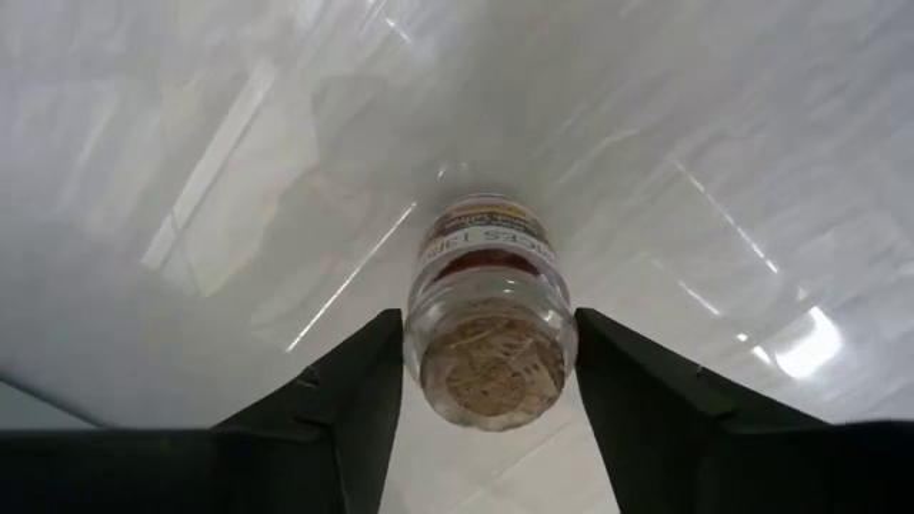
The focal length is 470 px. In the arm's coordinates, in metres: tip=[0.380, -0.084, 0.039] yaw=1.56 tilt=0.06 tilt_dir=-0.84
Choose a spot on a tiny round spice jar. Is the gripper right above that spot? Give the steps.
Tiny round spice jar: at (486, 257)
Where the gripper would land: (499, 334)
Error right in the image ≈ -0.003 m
Error up in the image ≈ 0.021 m
Image right, in the arm's axes = (cos(yaw), sin(yaw)) = (cos(1.56), sin(1.56)) = (0.011, 1.000)
Image up, in the arm's axes = (-sin(yaw), cos(yaw)) = (-1.000, 0.011)
Move = error right × image right + error up × image up = -0.003 × (0.011, 1.000) + 0.021 × (-1.000, 0.011) = (-0.021, -0.003) m
Goal = tip + move = (0.380, -0.084) + (-0.021, -0.003) = (0.359, -0.087) m
Length of the move = √((-0.021)² + (-0.003)²) = 0.021 m
Lined up (within 0.02 m)? 0.021 ≥ 0.02, so no
